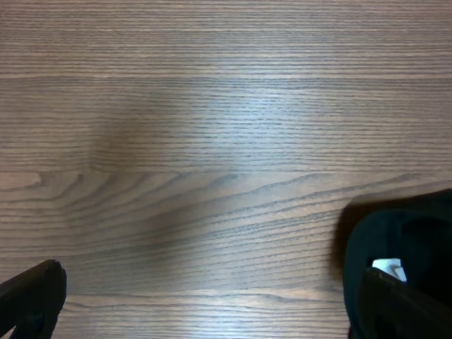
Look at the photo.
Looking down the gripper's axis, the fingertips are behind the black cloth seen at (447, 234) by 172 mm.
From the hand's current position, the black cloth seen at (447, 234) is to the right.
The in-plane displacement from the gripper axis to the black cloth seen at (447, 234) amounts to 234 mm right and 117 mm down.
